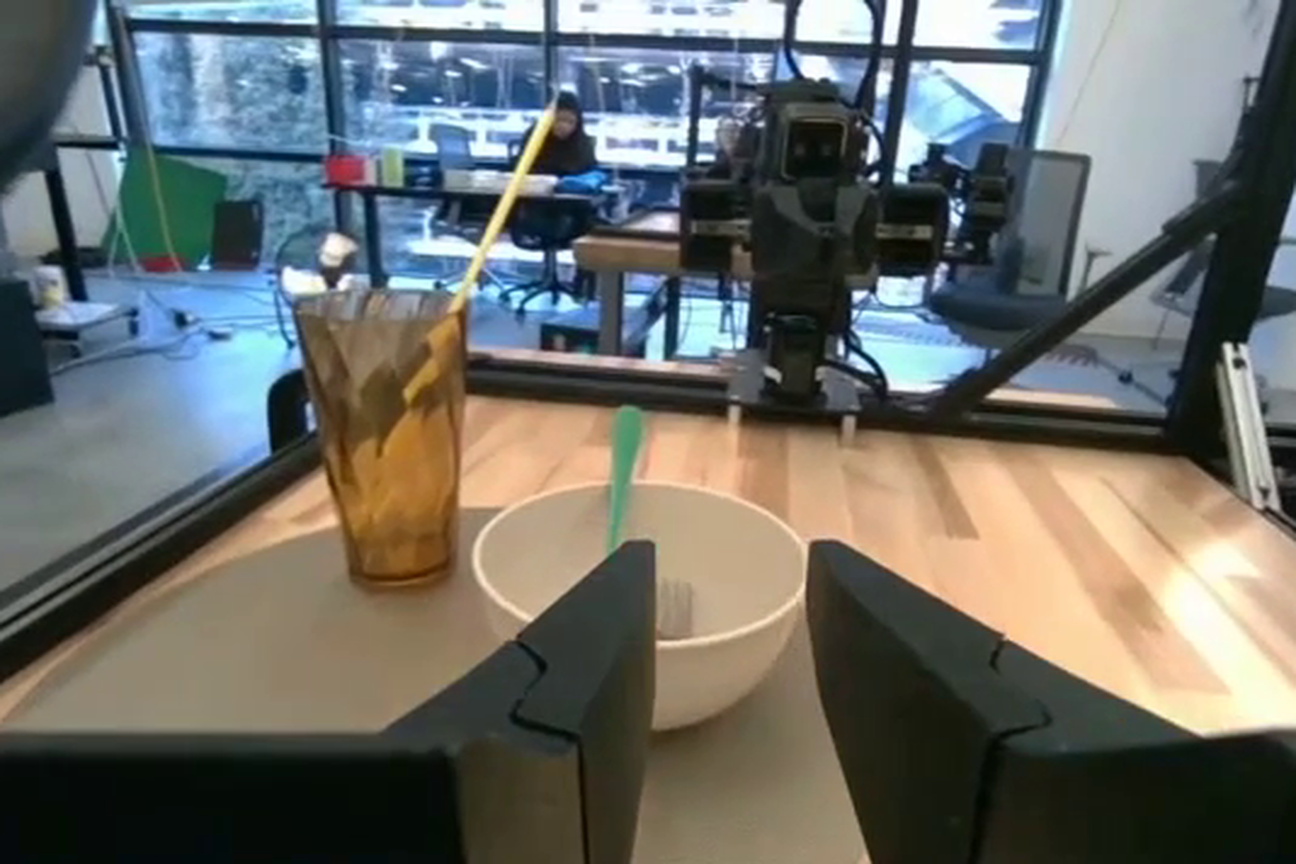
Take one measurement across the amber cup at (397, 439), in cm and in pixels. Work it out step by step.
Actual size ≈ 7.1 cm
Endpoints: (321, 439), (459, 439)
Size in pixels = 459 − 321 = 138 px
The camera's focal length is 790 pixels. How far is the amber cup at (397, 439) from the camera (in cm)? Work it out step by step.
Distance from the camera = focal length × actual size / size in pixels = 790 × 7.1 / 138 = 40.6 cm
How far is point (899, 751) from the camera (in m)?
0.076
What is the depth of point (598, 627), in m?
0.078
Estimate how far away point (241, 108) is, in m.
4.433
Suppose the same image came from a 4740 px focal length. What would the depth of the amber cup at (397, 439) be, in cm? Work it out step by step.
Distance from the camera = focal length × actual size / size in pixels = 4740 × 7.1 / 138 = 243.9 cm
